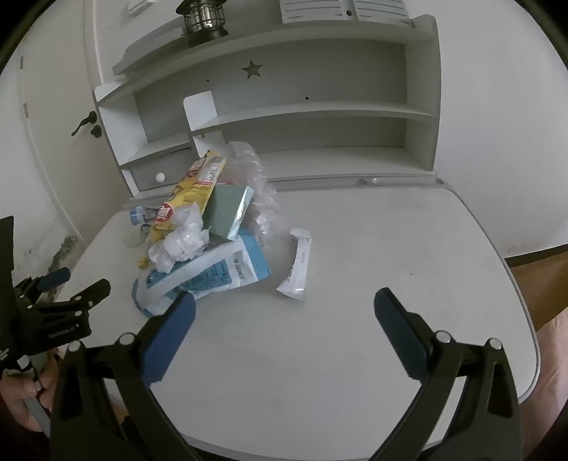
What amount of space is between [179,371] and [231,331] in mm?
71

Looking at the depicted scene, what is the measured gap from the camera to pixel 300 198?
1.151ft

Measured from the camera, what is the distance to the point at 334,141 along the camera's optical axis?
1.633ft

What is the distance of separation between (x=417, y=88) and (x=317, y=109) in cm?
24.6

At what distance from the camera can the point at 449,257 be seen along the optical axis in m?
0.213

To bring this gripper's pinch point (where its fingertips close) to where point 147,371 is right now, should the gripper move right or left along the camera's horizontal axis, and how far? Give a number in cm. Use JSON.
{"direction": "left", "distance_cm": 4.7}

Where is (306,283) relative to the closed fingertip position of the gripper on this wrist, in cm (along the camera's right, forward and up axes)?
(2.1, 9.6, -1.7)

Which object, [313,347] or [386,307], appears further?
[313,347]

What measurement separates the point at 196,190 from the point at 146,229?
146mm

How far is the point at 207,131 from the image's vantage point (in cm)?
36.9

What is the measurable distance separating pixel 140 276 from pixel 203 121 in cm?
36.5

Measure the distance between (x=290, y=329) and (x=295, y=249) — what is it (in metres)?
0.104

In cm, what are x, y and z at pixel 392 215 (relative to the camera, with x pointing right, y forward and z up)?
(15.5, 28.7, 2.5)

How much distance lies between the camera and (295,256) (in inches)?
10.04

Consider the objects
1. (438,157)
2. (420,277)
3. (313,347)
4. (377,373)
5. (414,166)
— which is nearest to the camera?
(377,373)

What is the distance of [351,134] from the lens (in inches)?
18.96

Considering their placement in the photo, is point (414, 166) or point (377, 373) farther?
point (414, 166)

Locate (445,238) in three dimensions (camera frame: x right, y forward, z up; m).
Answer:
(0.216, 0.236, -0.008)

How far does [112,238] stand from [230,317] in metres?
0.357

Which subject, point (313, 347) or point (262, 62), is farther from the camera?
point (262, 62)

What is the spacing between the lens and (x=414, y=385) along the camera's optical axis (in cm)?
12.4

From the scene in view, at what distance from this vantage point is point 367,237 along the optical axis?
0.263 meters

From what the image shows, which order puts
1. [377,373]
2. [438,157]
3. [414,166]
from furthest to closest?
1. [414,166]
2. [438,157]
3. [377,373]

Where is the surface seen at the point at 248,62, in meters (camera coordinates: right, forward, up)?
(-0.086, 0.383, 0.394)

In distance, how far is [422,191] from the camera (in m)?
0.322

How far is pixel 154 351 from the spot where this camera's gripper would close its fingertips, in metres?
0.086

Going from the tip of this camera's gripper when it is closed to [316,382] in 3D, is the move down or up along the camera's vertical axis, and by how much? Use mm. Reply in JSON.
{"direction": "down", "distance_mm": 87}
